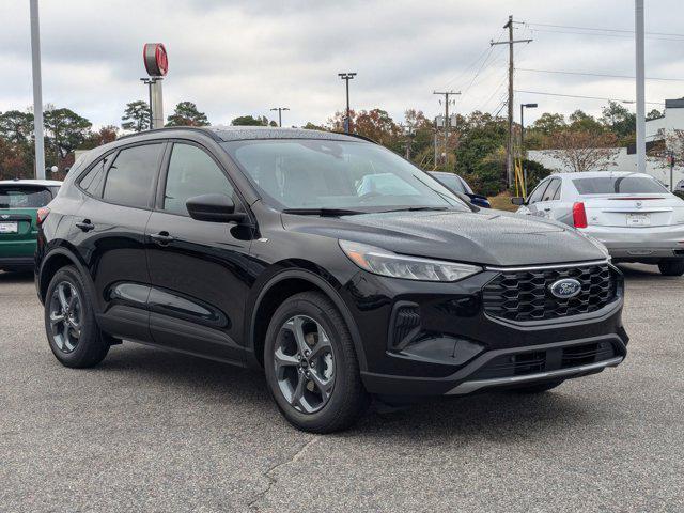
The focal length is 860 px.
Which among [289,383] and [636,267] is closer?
[289,383]

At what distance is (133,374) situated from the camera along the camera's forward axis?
6.30m

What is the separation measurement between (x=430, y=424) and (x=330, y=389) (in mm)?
659

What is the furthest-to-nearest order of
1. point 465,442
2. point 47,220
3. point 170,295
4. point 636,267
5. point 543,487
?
point 636,267, point 47,220, point 170,295, point 465,442, point 543,487

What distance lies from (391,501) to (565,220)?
29.0ft

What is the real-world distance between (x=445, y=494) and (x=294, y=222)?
177cm

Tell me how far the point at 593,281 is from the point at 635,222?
23.9ft

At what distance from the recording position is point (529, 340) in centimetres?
415

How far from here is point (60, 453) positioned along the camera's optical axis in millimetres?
4328

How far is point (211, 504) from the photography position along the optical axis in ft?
11.7

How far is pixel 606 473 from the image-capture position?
3.84m

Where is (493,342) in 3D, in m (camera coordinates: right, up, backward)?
(0.72, -0.41, -4.10)

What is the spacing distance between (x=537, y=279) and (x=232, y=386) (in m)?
2.44

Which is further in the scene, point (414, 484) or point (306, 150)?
point (306, 150)

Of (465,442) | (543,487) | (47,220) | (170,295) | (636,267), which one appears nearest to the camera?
(543,487)

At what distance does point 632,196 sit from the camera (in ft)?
37.7

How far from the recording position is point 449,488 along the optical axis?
12.1 feet

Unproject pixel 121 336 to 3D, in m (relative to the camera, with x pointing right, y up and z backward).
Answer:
(-1.54, -0.56, -5.99)

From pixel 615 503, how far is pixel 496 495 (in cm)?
47

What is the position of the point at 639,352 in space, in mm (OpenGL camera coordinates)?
(2347, -754, -6773)

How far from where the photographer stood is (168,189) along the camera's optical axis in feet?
18.6

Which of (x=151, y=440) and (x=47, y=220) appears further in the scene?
(x=47, y=220)

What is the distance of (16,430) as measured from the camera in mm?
4789
